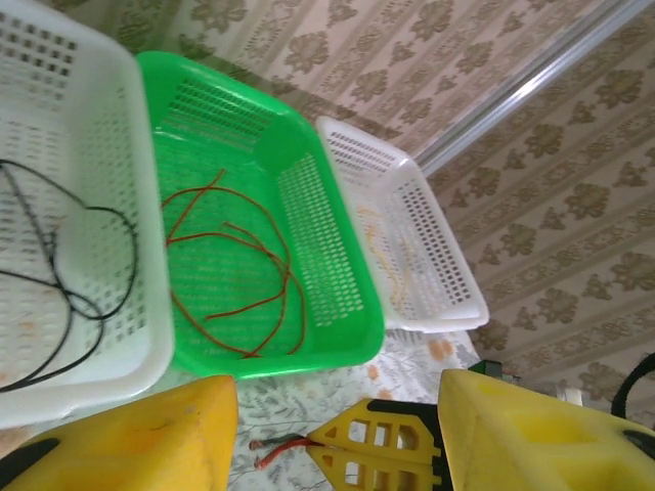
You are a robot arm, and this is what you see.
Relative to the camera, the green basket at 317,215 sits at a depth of 54 centimeters.
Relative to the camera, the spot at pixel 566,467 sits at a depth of 6 centimeters.
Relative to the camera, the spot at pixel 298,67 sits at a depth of 58 centimeters.
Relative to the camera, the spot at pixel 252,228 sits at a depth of 53 centimeters.
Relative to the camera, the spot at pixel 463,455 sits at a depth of 8 centimeters.
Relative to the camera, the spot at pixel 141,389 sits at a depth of 25 centimeters.
